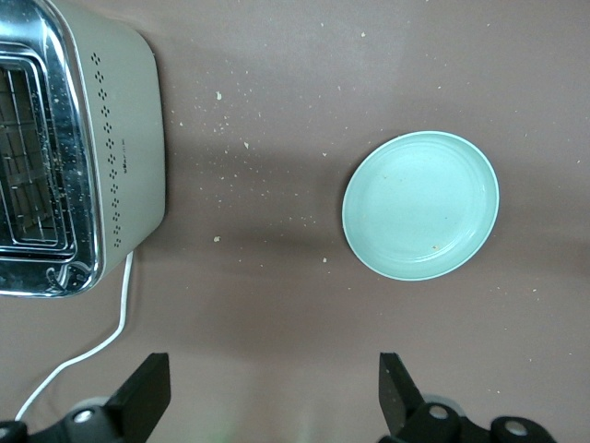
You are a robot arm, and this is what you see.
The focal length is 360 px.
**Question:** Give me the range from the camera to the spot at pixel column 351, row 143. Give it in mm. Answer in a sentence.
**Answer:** The camera sees the spot at pixel column 351, row 143 at a depth of 448 mm.

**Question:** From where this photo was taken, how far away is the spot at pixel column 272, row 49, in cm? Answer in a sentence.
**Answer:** The spot at pixel column 272, row 49 is at a depth of 41.0 cm.

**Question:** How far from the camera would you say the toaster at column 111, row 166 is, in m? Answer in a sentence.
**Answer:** In this image, the depth of the toaster at column 111, row 166 is roughly 0.306 m.

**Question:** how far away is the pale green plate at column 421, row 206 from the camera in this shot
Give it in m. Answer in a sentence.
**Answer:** Measured from the camera, the pale green plate at column 421, row 206 is 0.473 m away.

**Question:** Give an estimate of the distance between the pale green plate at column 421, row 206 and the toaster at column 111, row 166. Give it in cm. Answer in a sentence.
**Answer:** Taking depth into account, the pale green plate at column 421, row 206 and the toaster at column 111, row 166 are 36.6 cm apart.

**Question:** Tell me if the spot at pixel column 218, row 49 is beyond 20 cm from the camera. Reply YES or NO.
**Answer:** YES

